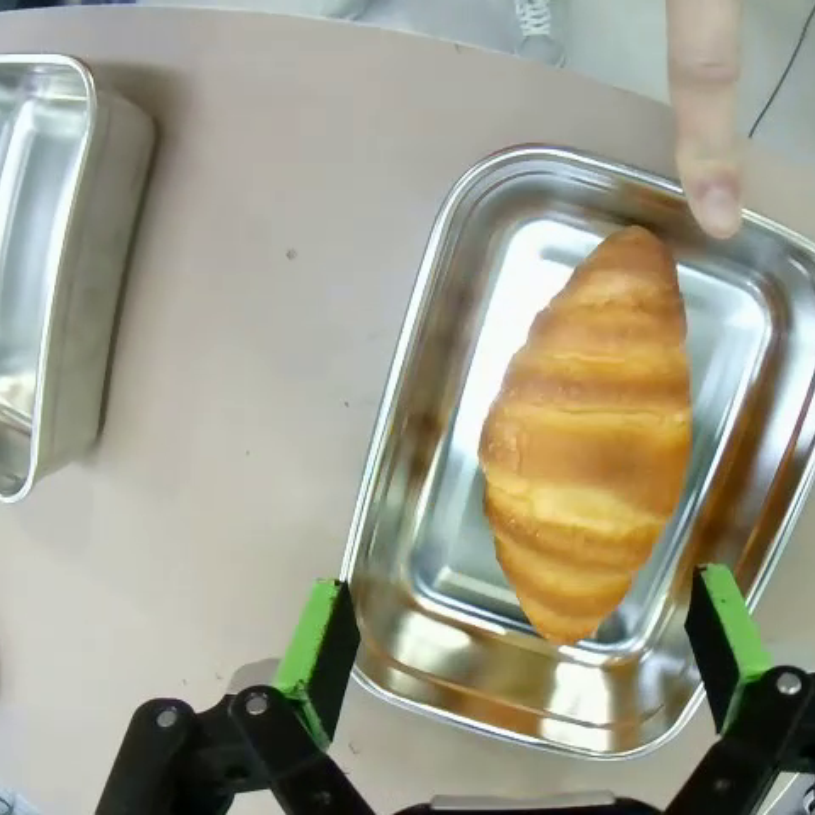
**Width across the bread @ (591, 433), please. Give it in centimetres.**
6.6 centimetres

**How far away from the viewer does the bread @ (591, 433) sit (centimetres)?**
17.8 centimetres

